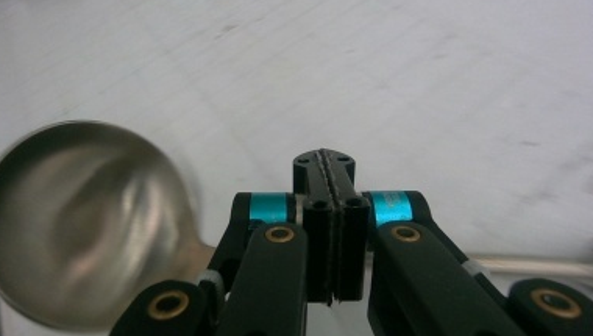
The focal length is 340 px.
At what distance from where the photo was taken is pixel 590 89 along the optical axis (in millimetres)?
137

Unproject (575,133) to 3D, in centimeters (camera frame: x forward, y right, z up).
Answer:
(12.8, 10.3, 1.3)

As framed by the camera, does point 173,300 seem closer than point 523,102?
Yes

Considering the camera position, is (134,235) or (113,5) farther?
(113,5)

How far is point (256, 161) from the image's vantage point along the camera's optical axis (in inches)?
5.84

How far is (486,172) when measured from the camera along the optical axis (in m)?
0.13

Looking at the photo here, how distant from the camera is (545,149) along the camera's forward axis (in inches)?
4.97

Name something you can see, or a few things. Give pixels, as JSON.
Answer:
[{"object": "ladle bowl", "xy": [78, 221]}]

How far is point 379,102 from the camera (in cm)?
15.4

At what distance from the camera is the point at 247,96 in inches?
6.81

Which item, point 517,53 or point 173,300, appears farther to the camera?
point 517,53

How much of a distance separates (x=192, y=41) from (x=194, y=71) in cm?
3.0

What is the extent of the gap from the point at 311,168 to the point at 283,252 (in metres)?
0.03

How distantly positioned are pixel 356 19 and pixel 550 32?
0.09 m

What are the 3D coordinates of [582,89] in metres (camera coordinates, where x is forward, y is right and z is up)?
(0.138, 0.114, 0.031)

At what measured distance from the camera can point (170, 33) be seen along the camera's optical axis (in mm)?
222

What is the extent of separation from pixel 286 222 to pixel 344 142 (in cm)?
7.9

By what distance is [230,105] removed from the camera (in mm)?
172
